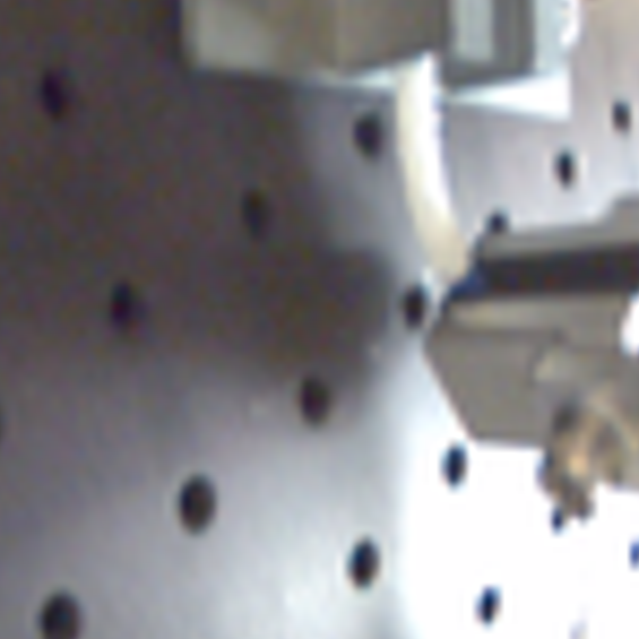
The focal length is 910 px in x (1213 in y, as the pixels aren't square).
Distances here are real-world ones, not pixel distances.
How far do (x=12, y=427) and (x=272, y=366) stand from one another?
42mm

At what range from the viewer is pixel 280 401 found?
0.461 ft

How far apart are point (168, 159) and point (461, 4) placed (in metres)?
0.044

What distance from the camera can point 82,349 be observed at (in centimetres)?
12.0

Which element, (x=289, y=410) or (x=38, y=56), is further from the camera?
(x=289, y=410)

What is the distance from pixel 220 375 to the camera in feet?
0.438

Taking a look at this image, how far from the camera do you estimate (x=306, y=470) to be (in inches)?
5.66

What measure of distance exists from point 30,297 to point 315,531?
5.5 cm

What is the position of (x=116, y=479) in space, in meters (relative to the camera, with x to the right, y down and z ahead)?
(-0.028, 0.017, 0.124)

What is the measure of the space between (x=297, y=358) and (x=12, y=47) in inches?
2.24

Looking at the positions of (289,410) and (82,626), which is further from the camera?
(289,410)

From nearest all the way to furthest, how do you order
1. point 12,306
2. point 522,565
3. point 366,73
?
point 12,306, point 366,73, point 522,565

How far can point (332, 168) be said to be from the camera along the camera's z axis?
14.6 cm

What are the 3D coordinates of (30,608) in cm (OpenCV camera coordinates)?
(-3.9, 2.9, 11.6)

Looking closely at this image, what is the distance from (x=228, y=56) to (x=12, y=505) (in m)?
0.056

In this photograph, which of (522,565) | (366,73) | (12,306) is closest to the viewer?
(12,306)

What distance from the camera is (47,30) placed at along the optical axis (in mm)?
115

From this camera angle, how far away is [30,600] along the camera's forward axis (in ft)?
0.379

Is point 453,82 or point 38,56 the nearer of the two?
point 38,56

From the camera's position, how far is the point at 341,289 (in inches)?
5.80

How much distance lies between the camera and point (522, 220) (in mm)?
176

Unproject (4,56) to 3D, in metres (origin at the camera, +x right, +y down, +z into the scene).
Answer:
(-0.041, -0.026, 0.112)
